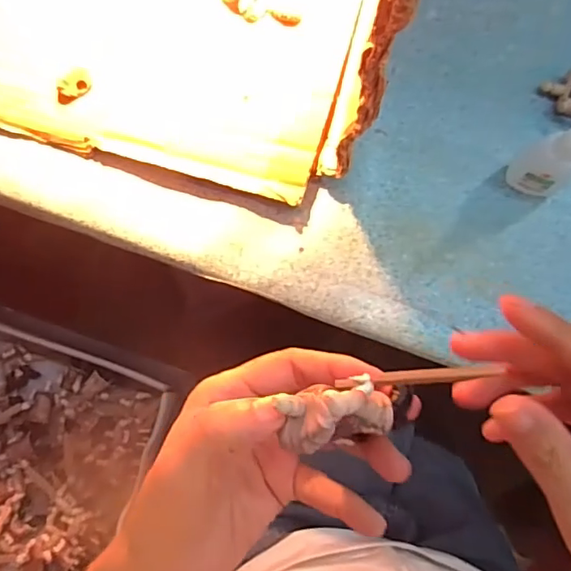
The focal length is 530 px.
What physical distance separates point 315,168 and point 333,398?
0.628 ft

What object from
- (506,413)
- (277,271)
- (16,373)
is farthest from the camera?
(16,373)

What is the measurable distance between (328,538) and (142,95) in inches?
15.06

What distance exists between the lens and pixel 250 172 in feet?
1.098

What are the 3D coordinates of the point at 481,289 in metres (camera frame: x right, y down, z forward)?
(0.124, 0.002, 0.333)

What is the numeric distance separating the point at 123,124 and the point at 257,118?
0.284 feet

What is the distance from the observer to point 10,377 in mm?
607

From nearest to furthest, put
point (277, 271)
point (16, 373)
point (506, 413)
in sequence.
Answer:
point (506, 413)
point (277, 271)
point (16, 373)

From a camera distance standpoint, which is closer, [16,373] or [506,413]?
[506,413]

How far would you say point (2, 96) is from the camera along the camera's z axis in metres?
0.347

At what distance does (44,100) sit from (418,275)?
268 millimetres

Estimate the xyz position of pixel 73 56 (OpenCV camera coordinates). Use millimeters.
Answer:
(-138, -150, 344)

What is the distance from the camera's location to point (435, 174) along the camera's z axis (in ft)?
1.135

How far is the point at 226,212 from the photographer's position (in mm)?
341

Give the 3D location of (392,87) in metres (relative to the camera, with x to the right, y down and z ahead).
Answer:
(0.071, -0.132, 0.351)

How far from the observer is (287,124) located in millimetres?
337

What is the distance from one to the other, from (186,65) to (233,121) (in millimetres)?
50

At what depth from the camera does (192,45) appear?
1.141ft

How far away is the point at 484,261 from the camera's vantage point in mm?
336

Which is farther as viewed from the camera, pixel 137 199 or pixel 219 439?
pixel 137 199

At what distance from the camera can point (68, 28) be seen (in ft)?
1.137

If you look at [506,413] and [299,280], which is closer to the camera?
[506,413]
